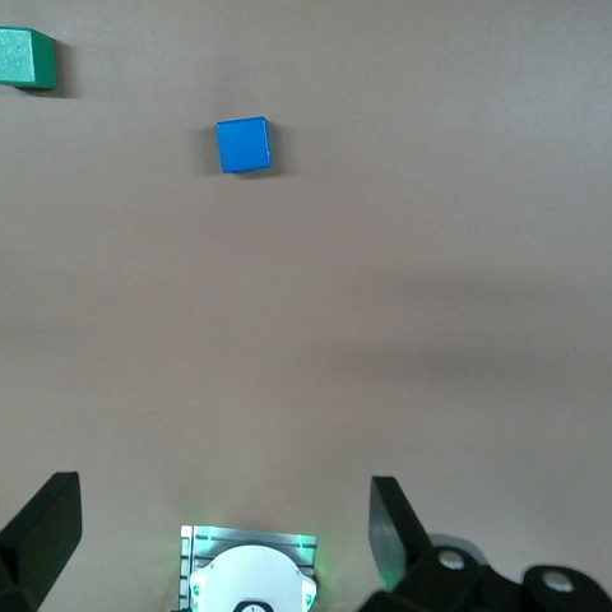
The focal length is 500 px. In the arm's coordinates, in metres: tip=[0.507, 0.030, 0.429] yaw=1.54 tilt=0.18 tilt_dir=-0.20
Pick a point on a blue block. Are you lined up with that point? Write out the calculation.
Blue block: at (241, 137)
Where the gripper would land: (261, 250)
Error right in the picture ≈ -0.017 m
Error up in the picture ≈ 0.125 m
Picture right, in the arm's axes = (cos(yaw), sin(yaw)) = (cos(1.54), sin(1.54)) = (0.031, 1.000)
Picture up, in the arm's axes = (-sin(yaw), cos(yaw)) = (-1.000, 0.031)
Move = error right × picture right + error up × picture up = -0.017 × (0.031, 1.000) + 0.125 × (-1.000, 0.031) = (-0.126, -0.013) m
Goal = tip + move = (0.507, 0.030) + (-0.126, -0.013) = (0.381, 0.017) m
Distance to move = √((-0.126)² + (-0.013)²) = 0.127 m
Lined up (within 0.02 m)? 0.127 ≥ 0.02, so no
